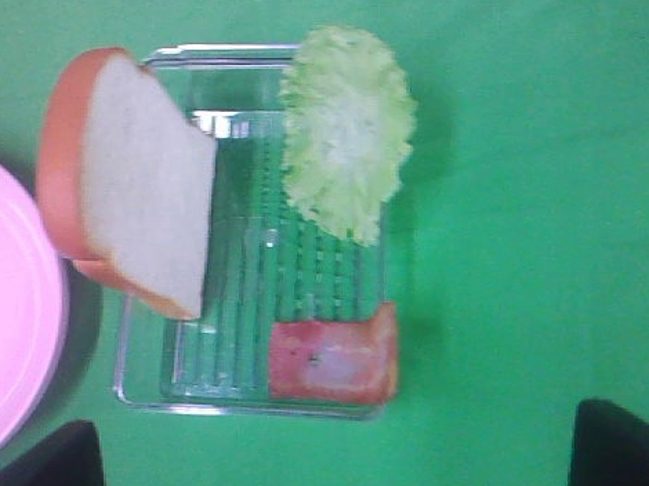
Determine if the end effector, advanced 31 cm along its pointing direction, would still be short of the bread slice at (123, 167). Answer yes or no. no
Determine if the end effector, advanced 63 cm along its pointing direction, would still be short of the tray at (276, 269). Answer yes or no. no
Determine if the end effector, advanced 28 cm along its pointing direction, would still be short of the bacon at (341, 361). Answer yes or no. no
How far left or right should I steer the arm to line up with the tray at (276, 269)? 2.2 cm left
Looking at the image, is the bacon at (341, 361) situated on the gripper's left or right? right
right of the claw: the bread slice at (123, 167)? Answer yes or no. no
